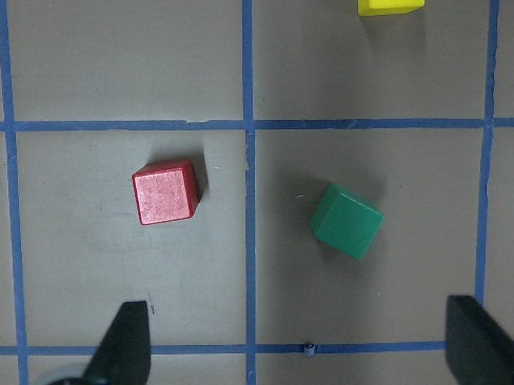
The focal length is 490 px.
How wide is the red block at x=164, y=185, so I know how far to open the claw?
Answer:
About 0.058 m.
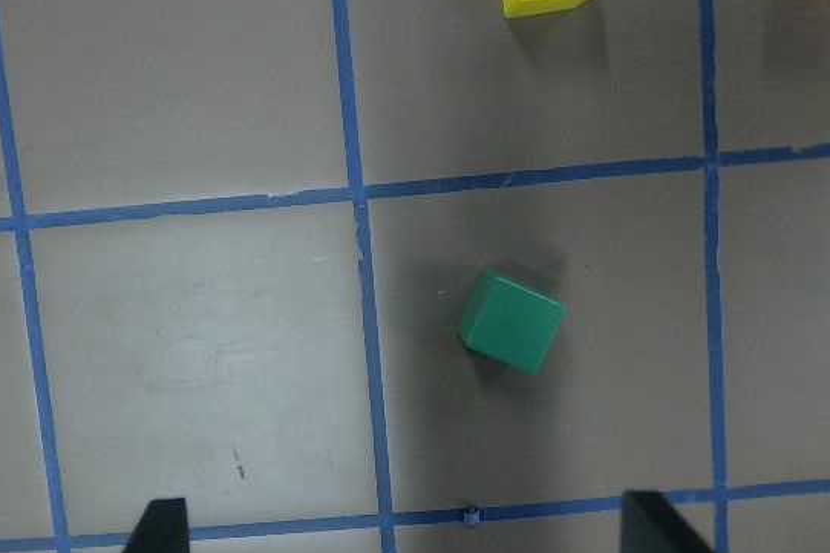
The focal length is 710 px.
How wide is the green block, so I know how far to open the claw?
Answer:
About 0.057 m.
